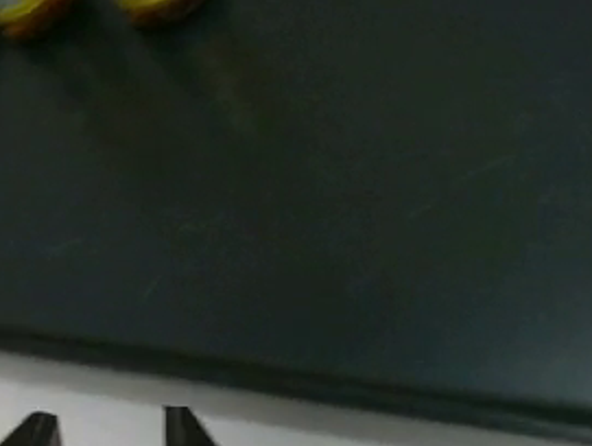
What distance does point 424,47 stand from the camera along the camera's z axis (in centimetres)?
34.1

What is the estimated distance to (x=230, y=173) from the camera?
0.338 metres

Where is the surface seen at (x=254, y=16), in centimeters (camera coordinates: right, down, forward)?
(-1.9, -8.5, 37.2)

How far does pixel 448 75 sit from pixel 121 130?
0.132m

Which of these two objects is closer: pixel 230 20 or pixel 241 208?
pixel 241 208

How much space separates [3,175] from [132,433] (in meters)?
0.140

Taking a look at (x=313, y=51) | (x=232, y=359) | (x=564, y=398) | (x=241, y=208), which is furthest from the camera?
(x=313, y=51)

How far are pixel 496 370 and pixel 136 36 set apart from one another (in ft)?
0.706

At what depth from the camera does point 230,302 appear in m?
0.311

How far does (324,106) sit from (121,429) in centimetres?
14.4

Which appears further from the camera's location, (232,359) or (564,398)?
(232,359)

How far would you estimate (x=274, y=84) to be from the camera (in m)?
0.352

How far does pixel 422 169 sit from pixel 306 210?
0.139 ft

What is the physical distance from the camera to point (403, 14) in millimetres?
351

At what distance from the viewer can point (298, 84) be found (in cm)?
34.9

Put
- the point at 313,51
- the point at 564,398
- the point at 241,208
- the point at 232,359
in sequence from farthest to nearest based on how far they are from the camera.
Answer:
the point at 313,51
the point at 241,208
the point at 232,359
the point at 564,398

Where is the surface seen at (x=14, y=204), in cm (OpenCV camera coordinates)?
(-12.1, -0.9, 36.1)

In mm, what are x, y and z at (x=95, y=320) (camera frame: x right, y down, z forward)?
(-77, 37, 323)

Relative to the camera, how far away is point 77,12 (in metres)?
0.404

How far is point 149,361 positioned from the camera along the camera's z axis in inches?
11.41

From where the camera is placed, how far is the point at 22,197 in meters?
0.361

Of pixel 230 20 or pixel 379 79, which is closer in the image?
pixel 379 79

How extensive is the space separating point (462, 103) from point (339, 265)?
0.239 ft
